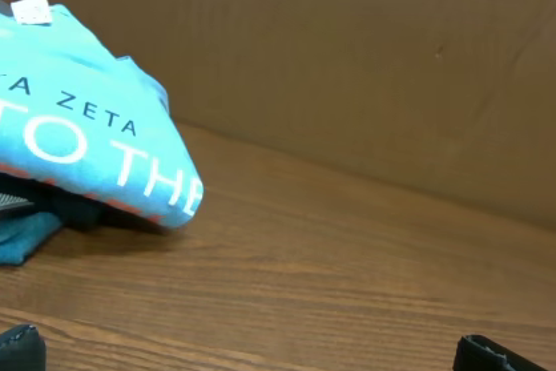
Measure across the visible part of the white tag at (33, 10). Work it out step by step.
Real span ≈ 2.7 cm
Edges: (15, 17), (48, 6)
Span in pixels = √((48 − 15)² + (17 − 6)²) = 35 px
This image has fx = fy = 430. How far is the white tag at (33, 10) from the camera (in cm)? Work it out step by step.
Distance = focal length × real span ÷ span in pixels = 430 × 2.7 ÷ 35 = 33.2 cm
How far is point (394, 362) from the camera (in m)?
0.35
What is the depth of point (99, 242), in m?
0.35
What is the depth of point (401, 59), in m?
0.55
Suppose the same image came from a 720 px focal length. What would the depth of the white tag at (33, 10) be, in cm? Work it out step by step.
Distance = focal length × real span ÷ span in pixels = 720 × 2.7 ÷ 35 = 55.5 cm
